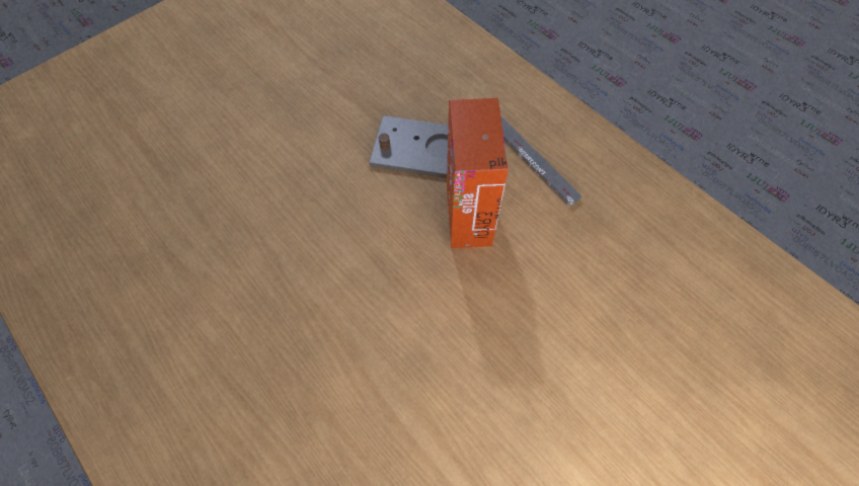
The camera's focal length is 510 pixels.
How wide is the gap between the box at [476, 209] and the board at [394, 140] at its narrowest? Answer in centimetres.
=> 0.9 centimeters.
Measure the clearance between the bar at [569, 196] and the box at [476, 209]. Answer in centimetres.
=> 5.4 centimeters.
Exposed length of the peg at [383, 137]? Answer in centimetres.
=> 1.5 centimeters.
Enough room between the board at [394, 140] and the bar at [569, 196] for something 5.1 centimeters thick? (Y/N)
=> N.
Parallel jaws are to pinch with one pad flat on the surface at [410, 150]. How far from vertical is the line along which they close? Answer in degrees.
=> 0°.
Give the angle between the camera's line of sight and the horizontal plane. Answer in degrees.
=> 63°.
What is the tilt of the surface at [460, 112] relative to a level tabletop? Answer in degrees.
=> 0°.
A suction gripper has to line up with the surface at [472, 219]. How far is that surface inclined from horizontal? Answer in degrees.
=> 90°.
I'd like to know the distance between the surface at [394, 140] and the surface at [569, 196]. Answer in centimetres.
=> 20.1 centimeters.
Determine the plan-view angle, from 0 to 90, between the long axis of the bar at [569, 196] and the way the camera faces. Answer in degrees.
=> 34°.
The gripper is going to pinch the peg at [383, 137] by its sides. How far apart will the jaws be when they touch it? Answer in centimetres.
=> 1.2 centimeters.
